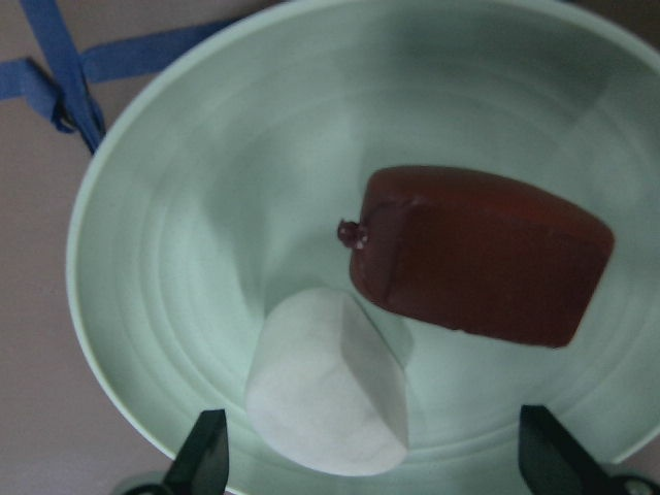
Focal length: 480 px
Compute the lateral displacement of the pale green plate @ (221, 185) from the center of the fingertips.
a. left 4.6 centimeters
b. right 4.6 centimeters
a
